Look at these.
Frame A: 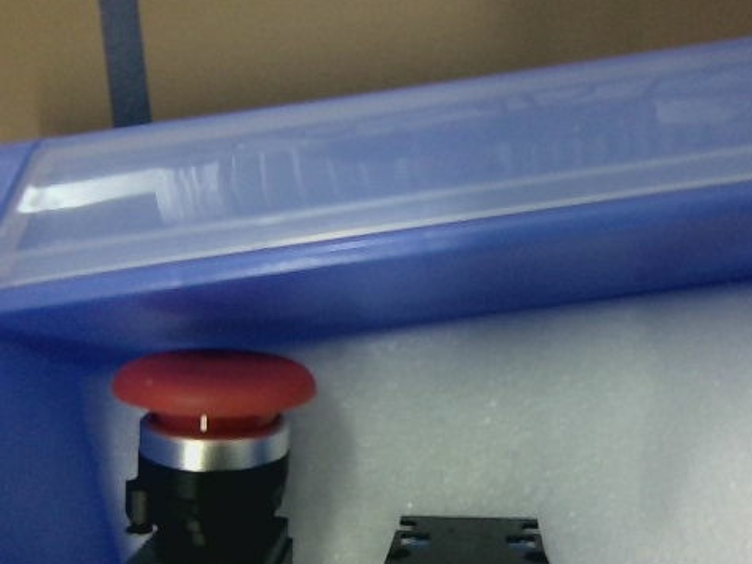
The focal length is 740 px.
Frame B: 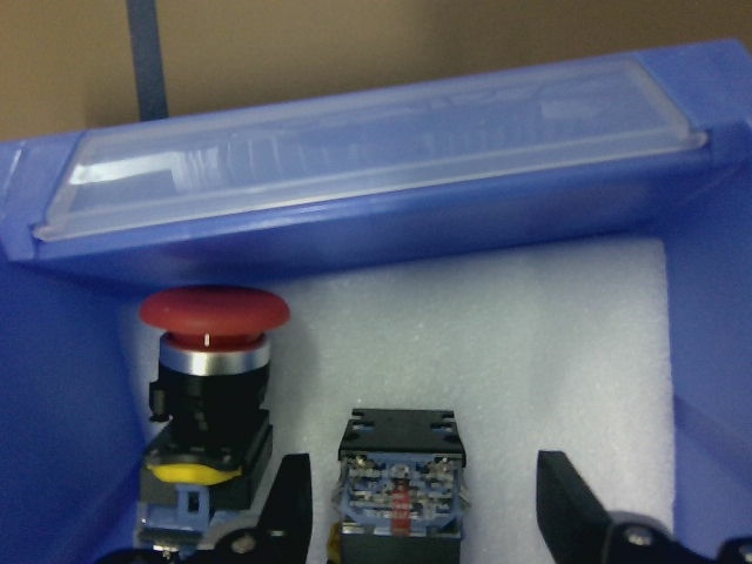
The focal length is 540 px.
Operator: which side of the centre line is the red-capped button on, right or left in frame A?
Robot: Left
